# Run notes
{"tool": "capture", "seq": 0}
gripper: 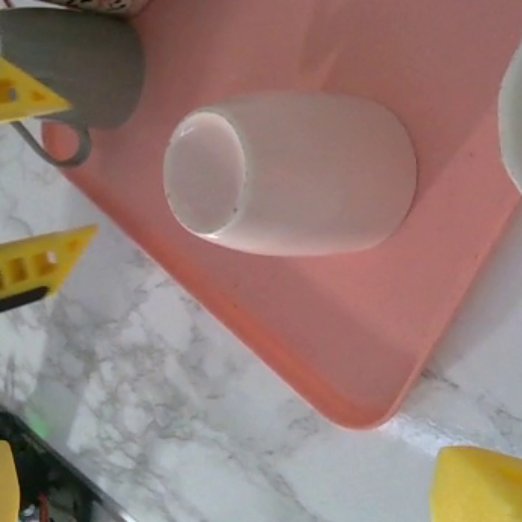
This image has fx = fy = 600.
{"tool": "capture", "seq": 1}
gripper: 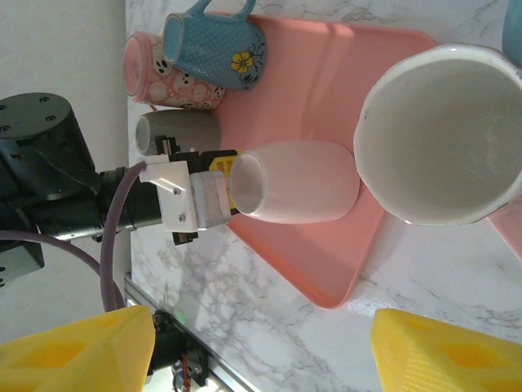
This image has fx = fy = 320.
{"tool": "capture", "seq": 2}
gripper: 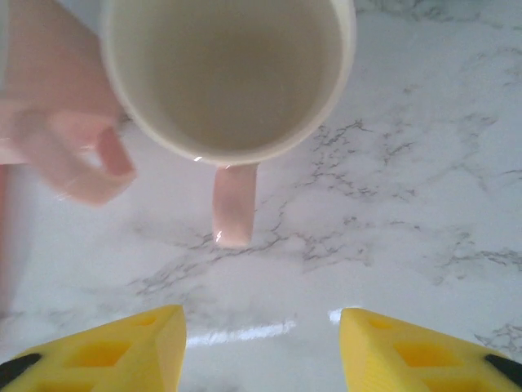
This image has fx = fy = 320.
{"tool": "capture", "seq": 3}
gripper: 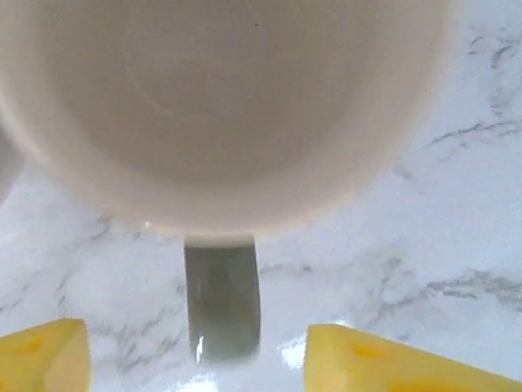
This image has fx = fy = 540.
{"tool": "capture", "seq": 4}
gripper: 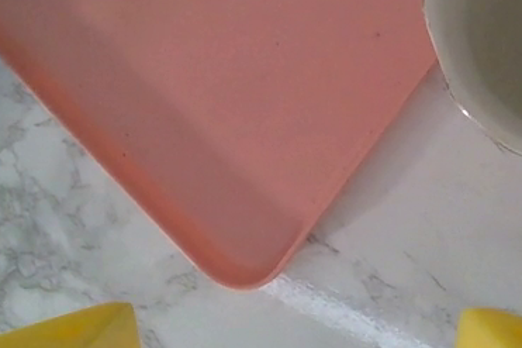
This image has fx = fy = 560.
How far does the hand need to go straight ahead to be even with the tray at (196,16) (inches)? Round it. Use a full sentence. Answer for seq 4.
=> For the fingertips to be even with the tray at (196,16), the arm must advance 9 inches.
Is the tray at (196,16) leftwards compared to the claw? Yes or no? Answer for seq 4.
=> yes
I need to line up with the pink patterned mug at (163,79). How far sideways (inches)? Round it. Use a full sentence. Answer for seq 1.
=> The left-right offset of the pink patterned mug at (163,79) with respect to the end effector is 5 inches to the left.
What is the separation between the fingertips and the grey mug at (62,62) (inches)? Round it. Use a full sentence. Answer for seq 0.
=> The gap between the jaw tips and the grey mug at (62,62) is about 14 inches.
